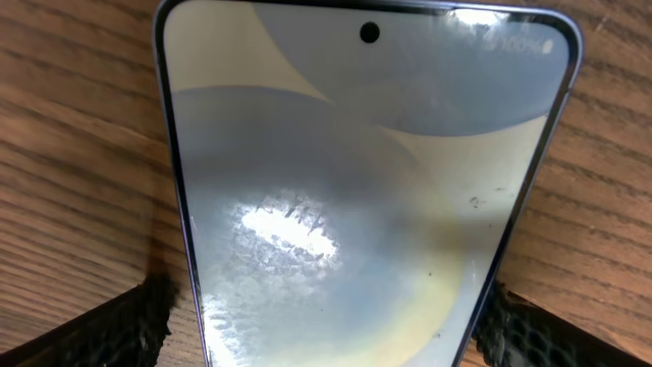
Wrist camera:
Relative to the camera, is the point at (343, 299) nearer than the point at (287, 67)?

no

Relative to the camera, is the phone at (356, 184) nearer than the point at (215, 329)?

yes

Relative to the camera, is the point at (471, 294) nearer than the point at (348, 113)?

no

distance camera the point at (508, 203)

0.073 metres

